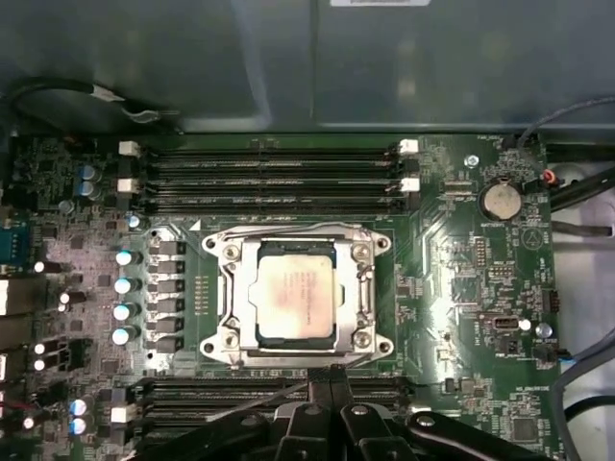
camera to the cpu at x=296, y=303 distance pls
Report lengths in centimetres. A rough figure will do. Say it as you would aloud. -> Twenty centimetres.
camera to the spot at x=488, y=206 distance pls
Report lengths in centimetres. A rough figure will do. Say it as you would aloud. -> Twenty-one centimetres.
camera to the spot at x=353, y=337 distance pls
Report lengths in centimetres. A rough figure will do. Say it as you would aloud. -> Twenty centimetres.
